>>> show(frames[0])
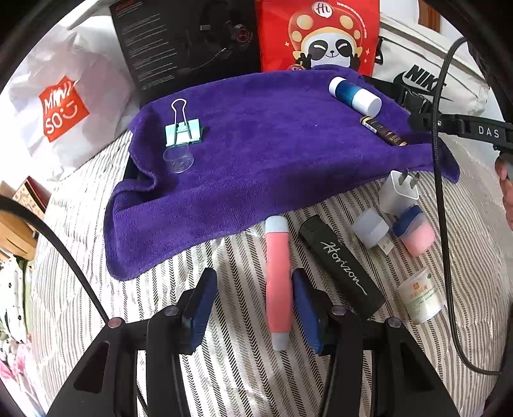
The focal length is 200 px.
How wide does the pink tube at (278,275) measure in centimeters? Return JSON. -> {"answer_cm": 1.5}
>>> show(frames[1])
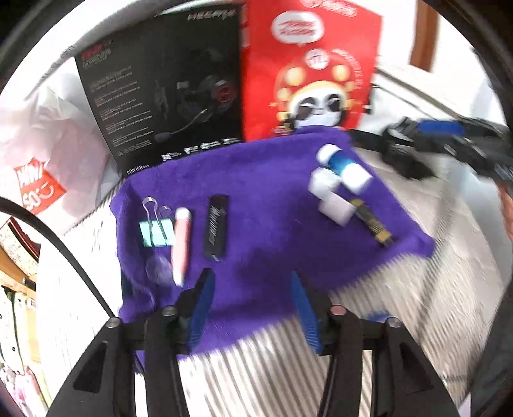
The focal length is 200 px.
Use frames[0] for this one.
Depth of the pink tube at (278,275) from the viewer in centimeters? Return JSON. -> {"answer_cm": 11.4}
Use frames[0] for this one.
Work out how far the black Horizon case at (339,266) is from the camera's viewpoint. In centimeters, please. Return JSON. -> {"answer_cm": 11.4}
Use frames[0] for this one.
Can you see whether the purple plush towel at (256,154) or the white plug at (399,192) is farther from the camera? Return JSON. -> {"answer": "purple plush towel"}
